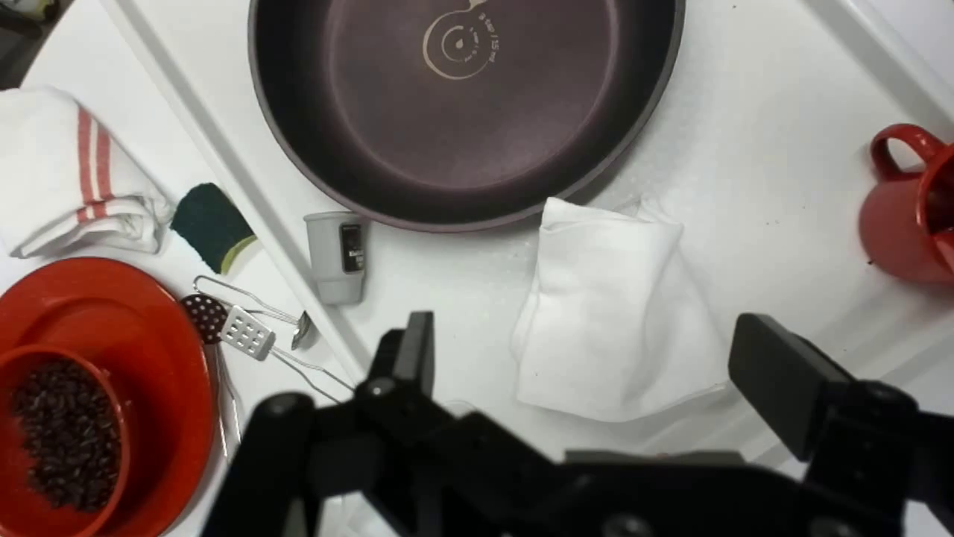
Query: Moving sideways at a steady speed, the striped towel located at (x=68, y=180) would exit the picture quickest by heading which way, left or right? Answer in JSON.
Result: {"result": "left"}
Query: Is it a mistake to try to cover the grey cup with a cloth cut exactly to the outline of the white cloth located at (x=607, y=320)? Answer in JSON.
Result: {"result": "no"}
Query: If a slot were just wide enough for the grey cup to pass through, could the white cloth located at (x=607, y=320) pass through it too? Answer in JSON.
Result: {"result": "no"}
